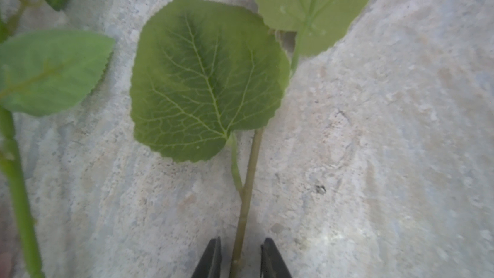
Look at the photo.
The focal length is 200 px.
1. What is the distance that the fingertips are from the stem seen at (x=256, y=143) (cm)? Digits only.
4.9
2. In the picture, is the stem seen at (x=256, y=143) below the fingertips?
no
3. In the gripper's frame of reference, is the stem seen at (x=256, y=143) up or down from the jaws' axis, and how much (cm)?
3.8 up
